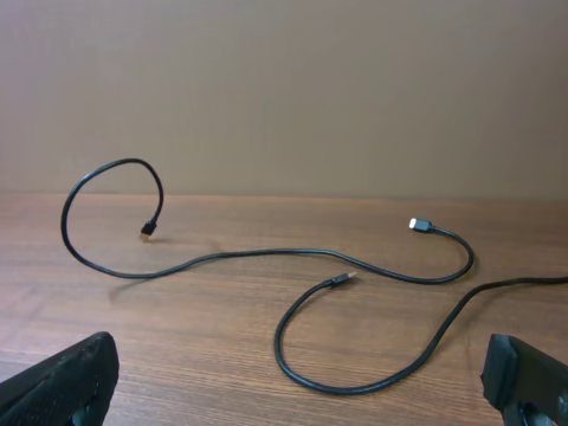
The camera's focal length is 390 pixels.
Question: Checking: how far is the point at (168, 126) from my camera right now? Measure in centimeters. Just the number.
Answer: 65.7

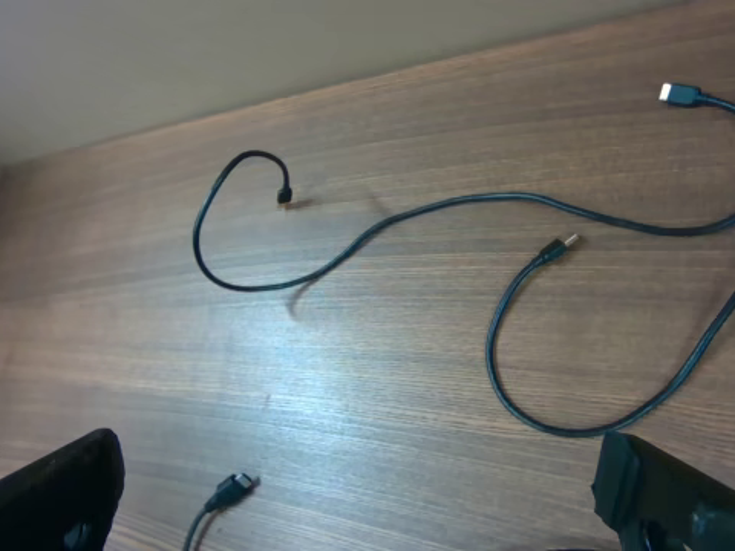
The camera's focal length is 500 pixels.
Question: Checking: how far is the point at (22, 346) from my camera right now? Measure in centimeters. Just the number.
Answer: 69.7

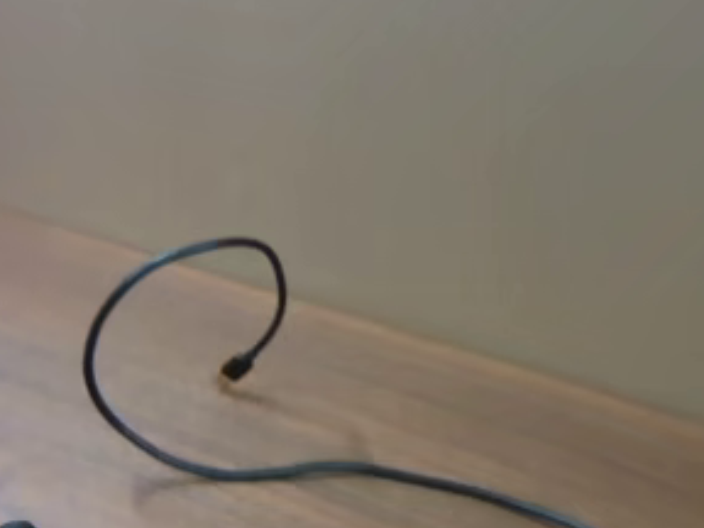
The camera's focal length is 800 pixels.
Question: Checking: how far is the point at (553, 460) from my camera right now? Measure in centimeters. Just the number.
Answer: 52.0

